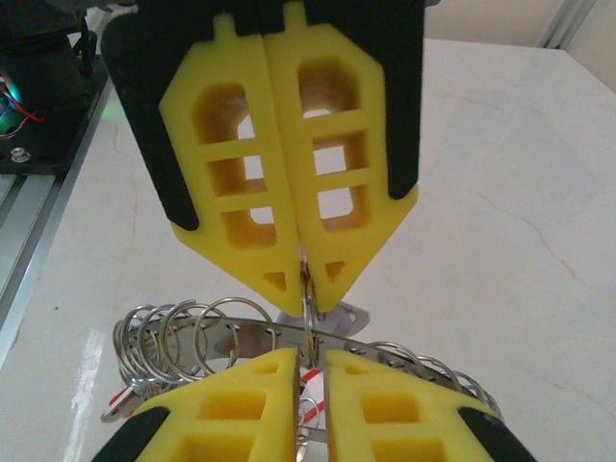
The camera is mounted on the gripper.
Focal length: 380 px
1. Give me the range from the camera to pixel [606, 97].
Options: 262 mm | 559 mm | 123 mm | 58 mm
559 mm
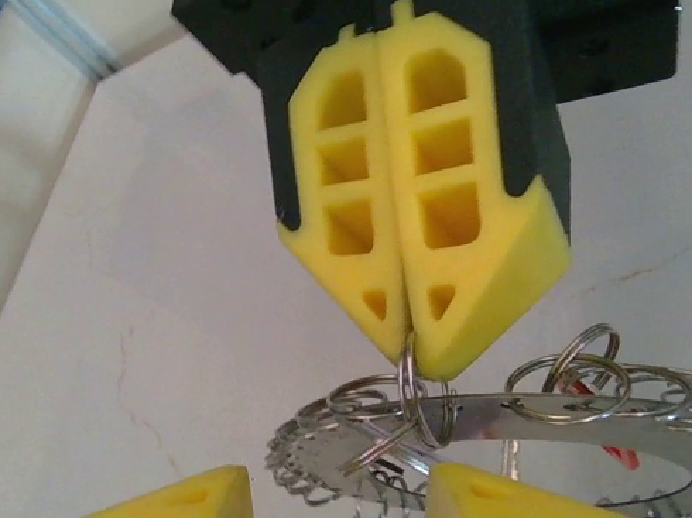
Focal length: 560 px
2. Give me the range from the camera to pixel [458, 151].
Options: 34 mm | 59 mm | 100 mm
100 mm
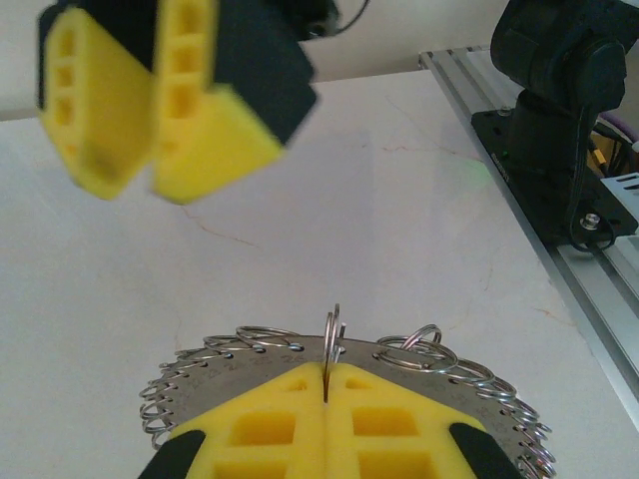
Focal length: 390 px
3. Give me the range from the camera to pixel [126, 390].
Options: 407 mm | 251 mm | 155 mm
251 mm
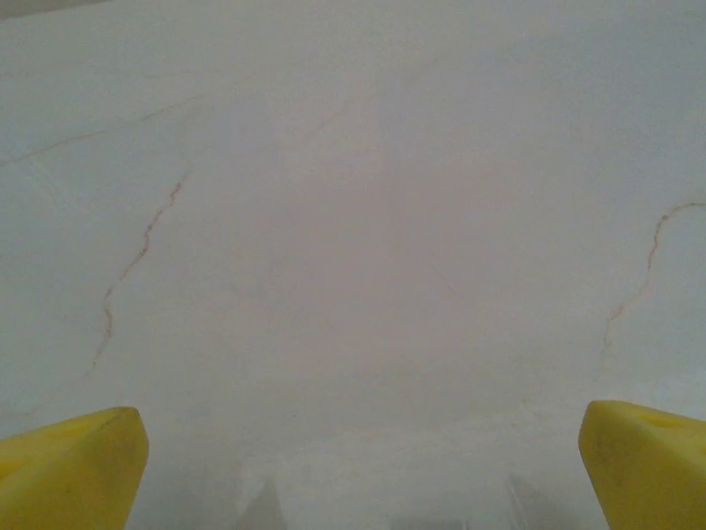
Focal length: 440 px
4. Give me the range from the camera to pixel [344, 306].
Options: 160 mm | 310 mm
160 mm
